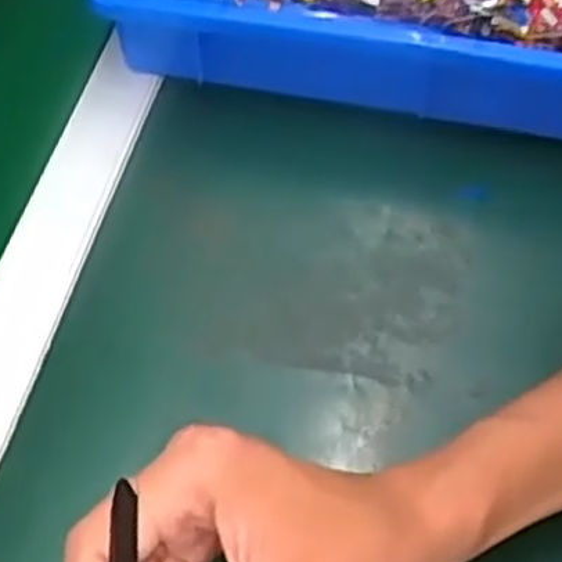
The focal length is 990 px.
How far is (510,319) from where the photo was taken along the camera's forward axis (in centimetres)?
47.0

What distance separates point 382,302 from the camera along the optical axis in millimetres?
478

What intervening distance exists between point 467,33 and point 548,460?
0.780 ft

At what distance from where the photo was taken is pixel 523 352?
0.461 metres

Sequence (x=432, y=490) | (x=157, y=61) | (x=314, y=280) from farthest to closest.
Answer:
(x=157, y=61) → (x=314, y=280) → (x=432, y=490)

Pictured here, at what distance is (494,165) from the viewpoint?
1.733 ft

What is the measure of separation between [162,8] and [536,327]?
0.814ft

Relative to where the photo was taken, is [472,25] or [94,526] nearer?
[94,526]

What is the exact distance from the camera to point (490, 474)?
0.352 metres

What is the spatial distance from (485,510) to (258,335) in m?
0.158

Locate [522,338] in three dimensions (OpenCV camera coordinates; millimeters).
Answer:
(112, 26, 464)

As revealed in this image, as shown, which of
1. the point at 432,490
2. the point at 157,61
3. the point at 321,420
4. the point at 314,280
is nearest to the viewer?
the point at 432,490

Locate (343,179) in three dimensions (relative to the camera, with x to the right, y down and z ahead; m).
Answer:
(0.034, -0.055, 0.527)

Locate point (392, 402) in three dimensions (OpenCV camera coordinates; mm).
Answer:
(49, 53, 445)

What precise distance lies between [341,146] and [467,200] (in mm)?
77

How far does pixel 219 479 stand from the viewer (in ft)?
1.044

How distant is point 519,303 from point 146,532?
234 mm

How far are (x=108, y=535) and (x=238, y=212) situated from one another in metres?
0.240

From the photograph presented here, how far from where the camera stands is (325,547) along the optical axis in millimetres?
316

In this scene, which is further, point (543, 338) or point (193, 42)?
point (193, 42)

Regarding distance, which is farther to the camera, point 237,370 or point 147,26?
point 147,26

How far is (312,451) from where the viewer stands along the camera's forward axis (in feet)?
1.424

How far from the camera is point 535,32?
51.9cm
